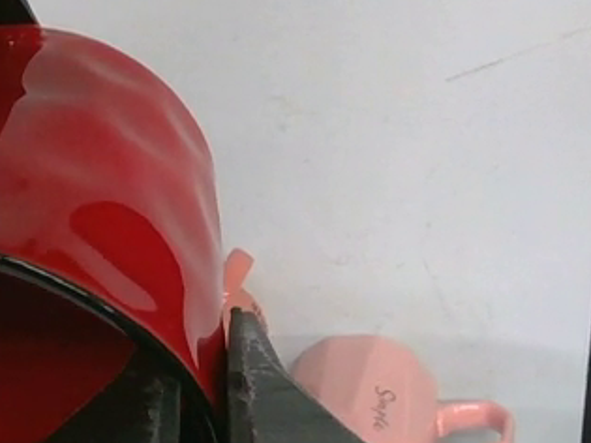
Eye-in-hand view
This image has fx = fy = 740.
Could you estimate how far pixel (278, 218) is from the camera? Relative to the camera, pixel (278, 218) sits at a depth of 39.4 centimetres.
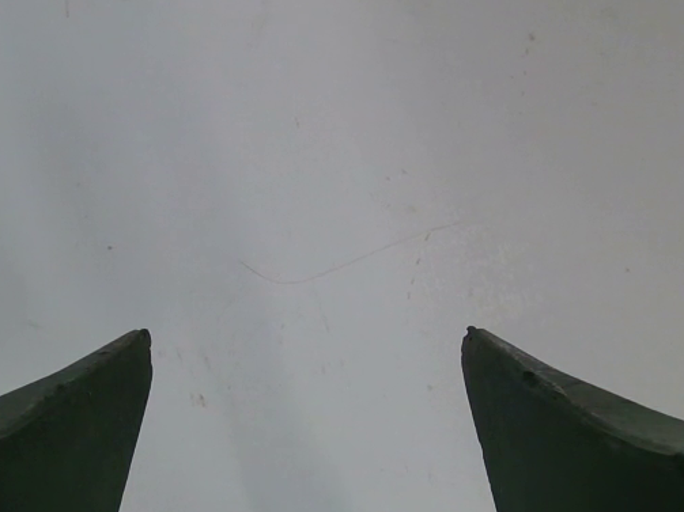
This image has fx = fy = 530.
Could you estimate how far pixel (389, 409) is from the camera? Relative to the camera, pixel (389, 409) sits at a depth of 39.9 centimetres.
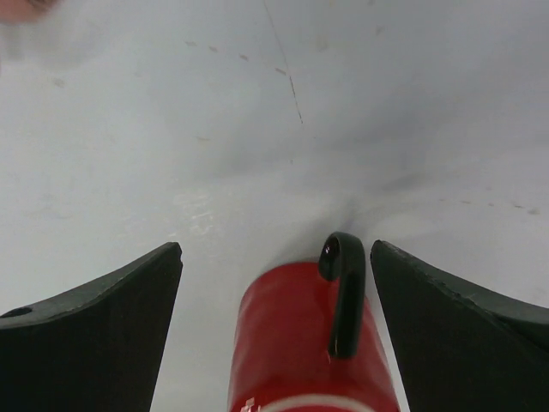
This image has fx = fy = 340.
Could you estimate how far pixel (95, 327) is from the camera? Relative to the camera, pixel (95, 327) sits at a depth of 8.0 centimetres.
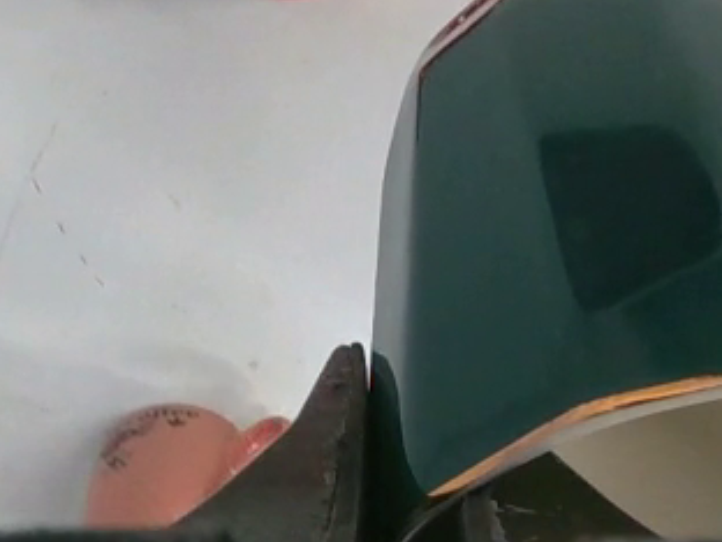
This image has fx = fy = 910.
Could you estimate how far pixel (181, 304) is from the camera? Relative to the camera, pixel (181, 304) sits at a depth of 38.6 centimetres.
